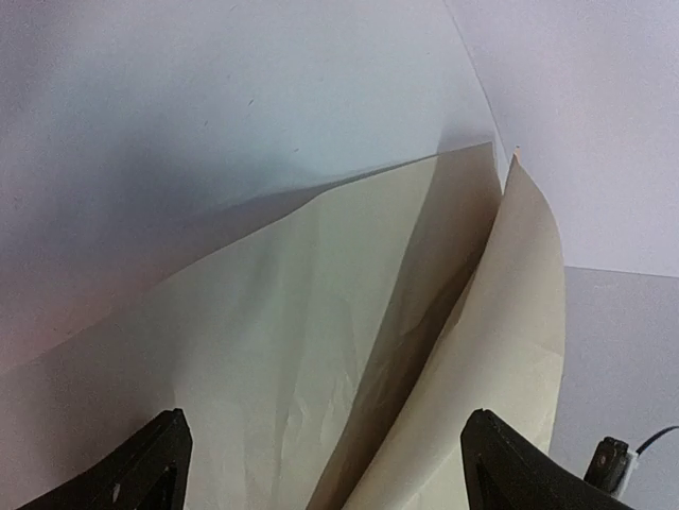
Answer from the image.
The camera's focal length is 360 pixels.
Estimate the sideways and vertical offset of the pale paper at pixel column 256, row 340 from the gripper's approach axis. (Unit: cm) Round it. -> left 4 centimeters, down 2 centimeters
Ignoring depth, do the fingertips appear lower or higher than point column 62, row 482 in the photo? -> higher
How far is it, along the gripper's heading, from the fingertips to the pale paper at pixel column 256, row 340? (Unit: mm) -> 66 millimeters
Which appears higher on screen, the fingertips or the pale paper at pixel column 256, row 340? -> the pale paper at pixel column 256, row 340
